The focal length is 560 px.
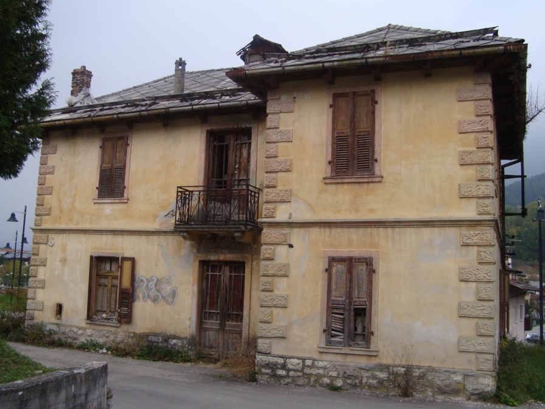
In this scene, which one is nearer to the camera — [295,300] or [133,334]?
[295,300]

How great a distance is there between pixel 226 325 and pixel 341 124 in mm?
5270

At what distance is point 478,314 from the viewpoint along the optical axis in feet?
31.9

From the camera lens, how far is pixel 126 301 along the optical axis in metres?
13.8

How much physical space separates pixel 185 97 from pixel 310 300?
6.25 metres

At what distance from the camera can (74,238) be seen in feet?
48.6

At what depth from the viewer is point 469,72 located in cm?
1036

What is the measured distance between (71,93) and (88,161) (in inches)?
175

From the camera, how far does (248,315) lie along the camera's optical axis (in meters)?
12.5

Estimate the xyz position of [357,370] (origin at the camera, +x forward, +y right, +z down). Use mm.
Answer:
(10249, 1543, 3009)

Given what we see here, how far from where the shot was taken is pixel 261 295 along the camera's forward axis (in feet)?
36.3

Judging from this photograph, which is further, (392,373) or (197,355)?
(197,355)

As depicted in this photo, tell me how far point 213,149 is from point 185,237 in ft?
7.28

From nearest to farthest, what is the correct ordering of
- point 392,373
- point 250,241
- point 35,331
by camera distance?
point 392,373 < point 250,241 < point 35,331

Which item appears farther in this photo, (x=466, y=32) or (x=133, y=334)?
(x=133, y=334)

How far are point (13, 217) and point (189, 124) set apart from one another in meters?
17.1

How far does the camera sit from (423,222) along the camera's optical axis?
1026 cm

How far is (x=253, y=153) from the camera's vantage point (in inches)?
509

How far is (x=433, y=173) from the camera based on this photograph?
34.0ft

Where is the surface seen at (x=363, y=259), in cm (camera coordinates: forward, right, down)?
(1055, 170, 102)

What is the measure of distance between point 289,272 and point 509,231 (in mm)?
57976

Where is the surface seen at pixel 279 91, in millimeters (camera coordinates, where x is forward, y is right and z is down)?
(11544, 143, -2302)

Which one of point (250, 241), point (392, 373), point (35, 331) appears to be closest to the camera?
point (392, 373)
